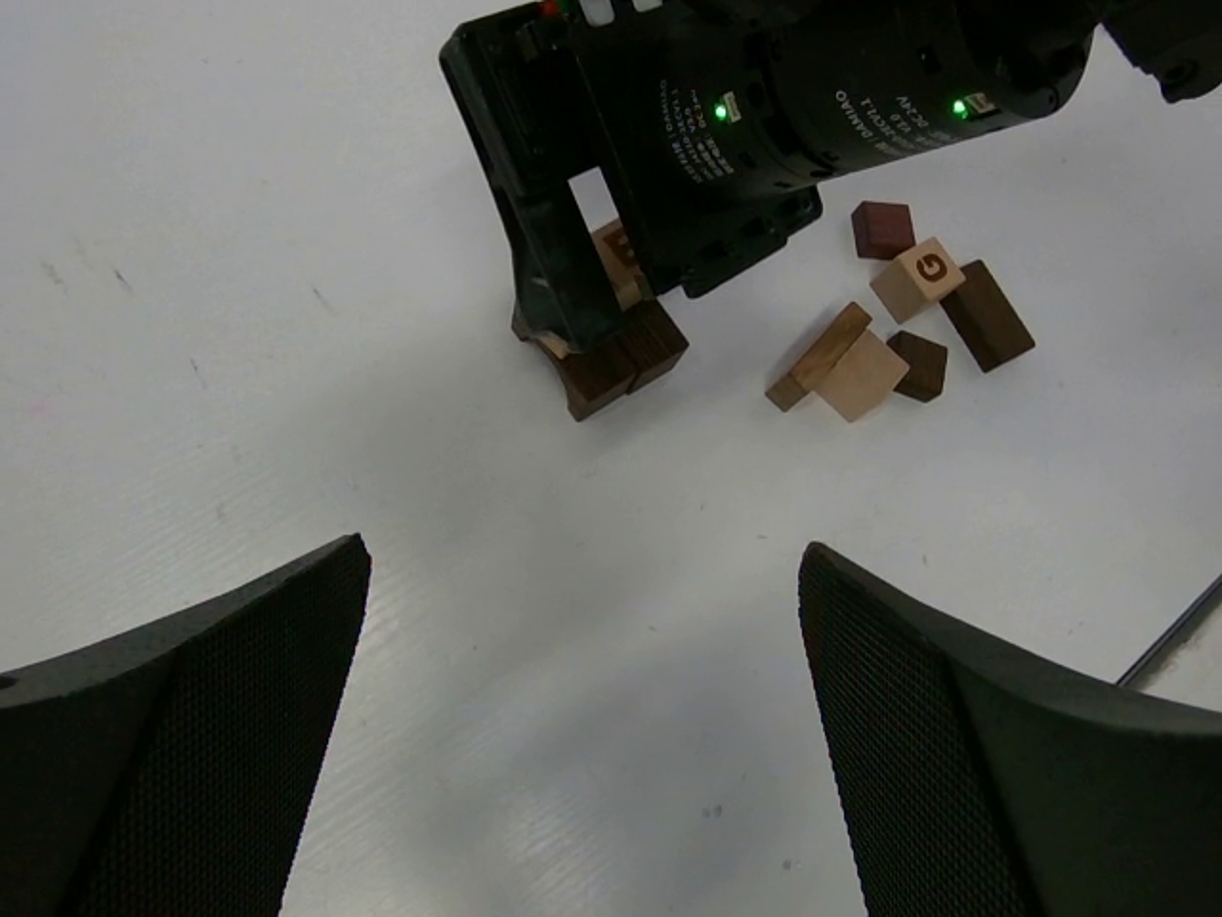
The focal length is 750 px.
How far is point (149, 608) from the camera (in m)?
0.306
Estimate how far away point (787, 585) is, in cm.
36.3
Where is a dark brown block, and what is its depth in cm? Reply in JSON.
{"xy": [978, 306], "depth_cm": 41.6}
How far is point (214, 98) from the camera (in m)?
0.374
